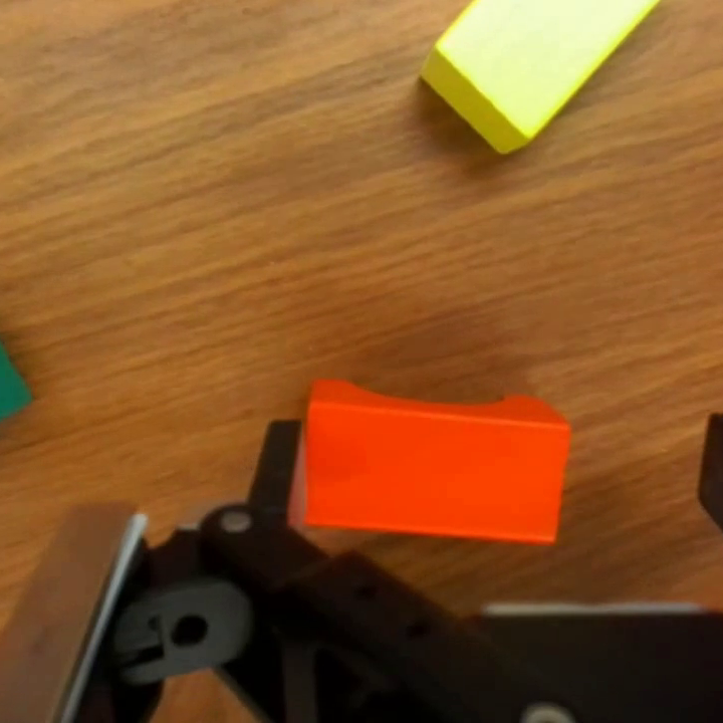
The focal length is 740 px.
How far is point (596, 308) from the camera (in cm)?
19.1
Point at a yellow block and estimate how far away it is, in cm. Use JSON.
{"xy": [523, 48], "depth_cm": 15.3}
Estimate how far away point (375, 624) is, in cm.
8.4
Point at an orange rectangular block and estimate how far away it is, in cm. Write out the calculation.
Location: (420, 468)
Endpoints: (425, 533), (436, 404)
Apparent size = √((436 − 425)² + (533 − 404)²) = 129 px
Actual size ≈ 2.9 cm
Distance = focal length × actual size / apparent size = 740 × 2.9 / 129 = 16.6 cm
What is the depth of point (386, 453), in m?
0.165
